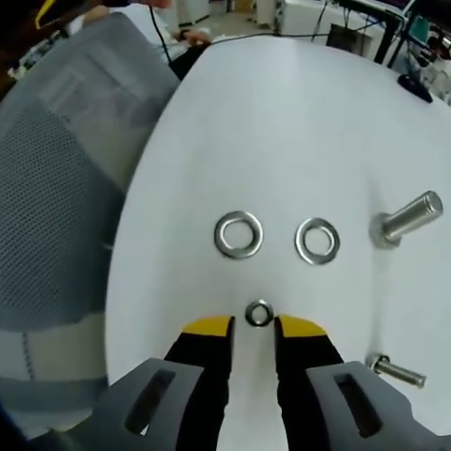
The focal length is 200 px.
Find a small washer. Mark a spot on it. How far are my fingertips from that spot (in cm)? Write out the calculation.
Where the fingertips would meet: at (253, 320), depth ≈ 12.5 cm
Small washer: at (259, 313), depth ≈ 12.7 cm
Forward = object depth − fingertip depth = 12.7 − 12.5 = 0.2 cm
Right of the fingertips ≈ 0.4 cm
Down from the fingertips ≈ -0.5 cm
Total distance = √(forward² + right² + down²) = √(0.2² + 0.4² + (-0.5)²) = 0.7 cm
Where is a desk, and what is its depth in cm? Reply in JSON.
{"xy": [250, 122], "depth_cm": 17.9}
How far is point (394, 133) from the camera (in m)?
0.18
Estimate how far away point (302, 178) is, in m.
0.16
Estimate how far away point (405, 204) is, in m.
0.15
